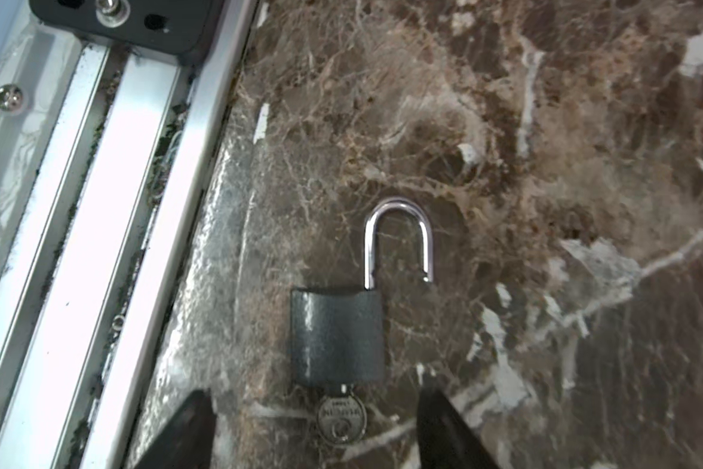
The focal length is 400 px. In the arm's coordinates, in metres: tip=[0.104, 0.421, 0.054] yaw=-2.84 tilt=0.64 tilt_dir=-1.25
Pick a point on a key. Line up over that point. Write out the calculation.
Key: pixel (340, 419)
Where the gripper would land: (310, 368)
Error right in the picture ≈ 0.010 m
Error up in the picture ≈ -0.018 m
Picture right, in the arm's axes = (cos(yaw), sin(yaw)) = (cos(-2.84), sin(-2.84)) = (-0.955, -0.297)
Picture up, in the arm's axes = (-sin(yaw), cos(yaw)) = (0.297, -0.955)
Move = error right · picture right + error up · picture up = 0.010 · (-0.955, -0.297) + (-0.018) · (0.297, -0.955) = (-0.015, 0.014) m
New position = tip + move = (0.104, 0.421) + (-0.015, 0.014) = (0.089, 0.435) m
Distance to move = √((-0.015)² + 0.014²) = 0.021 m
Lined up to begin with (within 0.02 m)? 0.021 ≥ 0.02, so no
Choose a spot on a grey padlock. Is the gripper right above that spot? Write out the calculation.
Grey padlock: pixel (337, 339)
Where the gripper would land: (310, 368)
Error right in the picture ≈ 0.009 m
Error up in the picture ≈ 0.009 m
Picture right, in the arm's axes = (cos(yaw), sin(yaw)) = (cos(-2.84), sin(-2.84)) = (-0.955, -0.297)
Picture up, in the arm's axes = (-sin(yaw), cos(yaw)) = (0.297, -0.955)
Move = error right · picture right + error up · picture up = 0.009 · (-0.955, -0.297) + 0.009 · (0.297, -0.955) = (-0.006, -0.011) m
New position = tip + move = (0.104, 0.421) + (-0.006, -0.011) = (0.098, 0.410) m
Distance to move = √((-0.006)² + (-0.011)²) = 0.013 m
Lined up (within 0.02 m)? 0.013 < 0.02, so yes
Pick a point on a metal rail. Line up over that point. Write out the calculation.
Metal rail: pixel (126, 170)
Where the gripper would land: (310, 368)
Error right in the picture ≈ -0.070 m
Error up in the picture ≈ 0.064 m
Picture right, in the arm's axes = (cos(yaw), sin(yaw)) = (cos(-2.84), sin(-2.84)) = (-0.955, -0.297)
Picture up, in the arm's axes = (-sin(yaw), cos(yaw)) = (0.297, -0.955)
Move = error right · picture right + error up · picture up = -0.070 · (-0.955, -0.297) + 0.064 · (0.297, -0.955) = (0.086, -0.040) m
New position = tip + move = (0.104, 0.421) + (0.086, -0.040) = (0.190, 0.381) m
Distance to move = √(0.086² + (-0.040)²) = 0.095 m
Lined up to begin with (within 0.02 m)? 0.095 ≥ 0.02, so no
